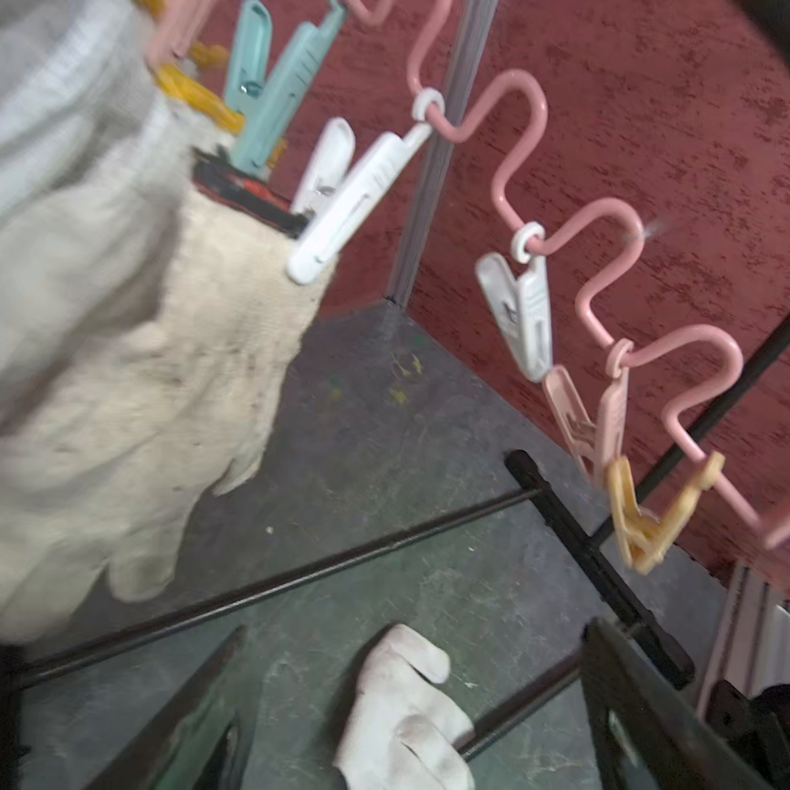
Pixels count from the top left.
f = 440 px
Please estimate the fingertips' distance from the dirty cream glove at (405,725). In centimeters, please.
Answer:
I'd put it at 34.0 cm.
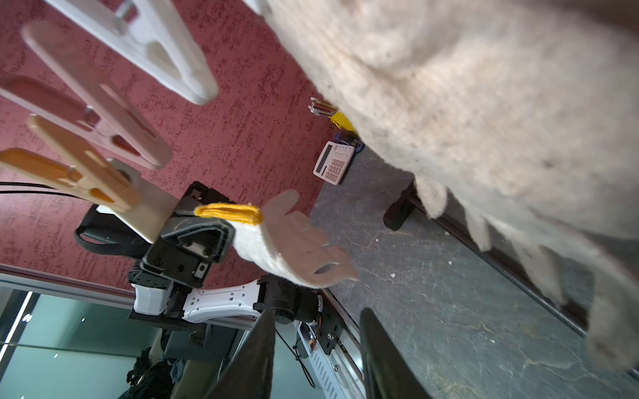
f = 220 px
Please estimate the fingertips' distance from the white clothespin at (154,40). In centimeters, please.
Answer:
I'd put it at 12.2 cm.
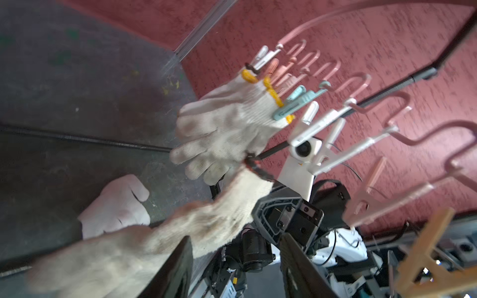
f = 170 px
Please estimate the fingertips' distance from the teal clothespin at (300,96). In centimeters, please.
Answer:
I'd put it at 19.2 cm.
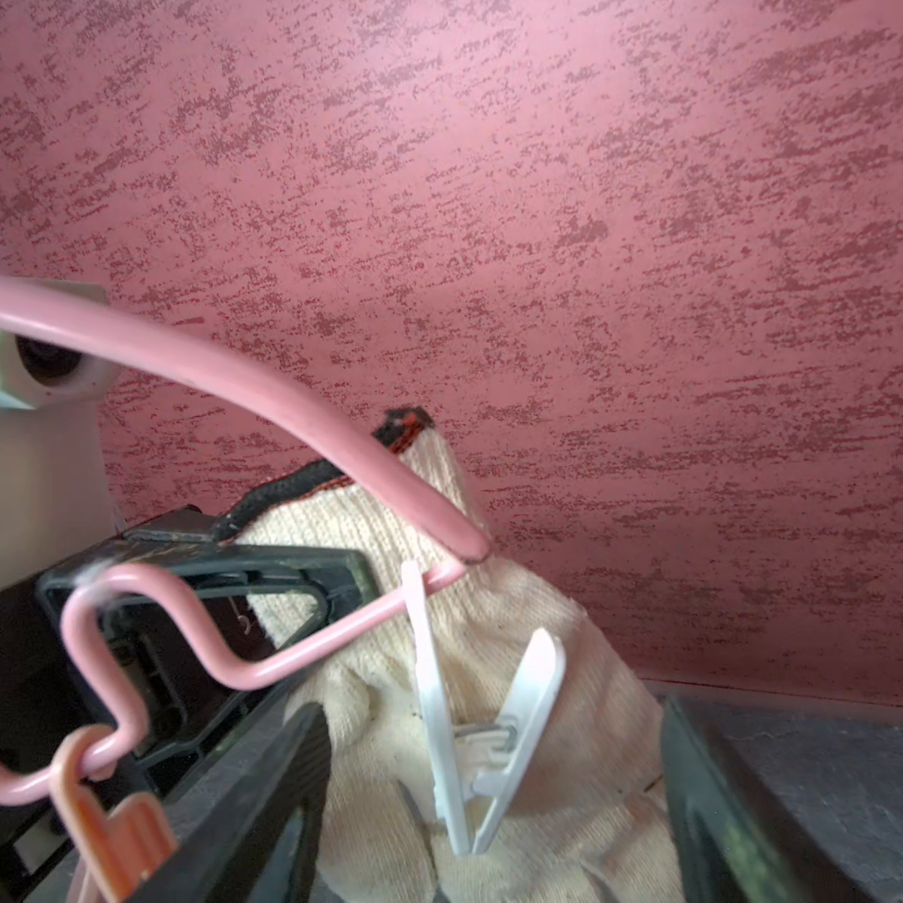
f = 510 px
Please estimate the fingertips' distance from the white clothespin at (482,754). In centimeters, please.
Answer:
I'd put it at 4.3 cm.
